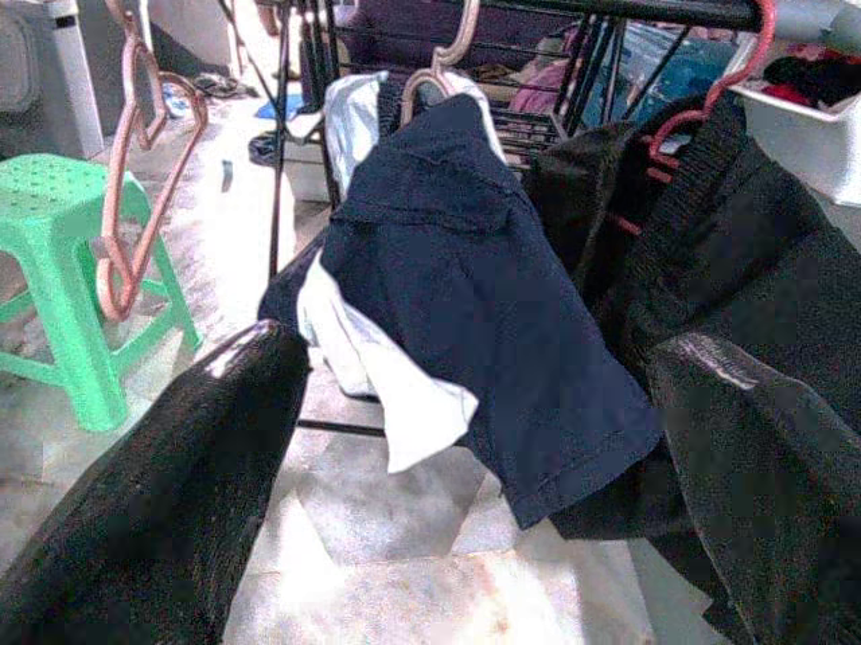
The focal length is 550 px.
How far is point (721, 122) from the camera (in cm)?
33.3
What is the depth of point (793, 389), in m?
0.07
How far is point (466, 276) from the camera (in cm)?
33.9
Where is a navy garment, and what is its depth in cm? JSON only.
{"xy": [437, 249], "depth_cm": 33.6}
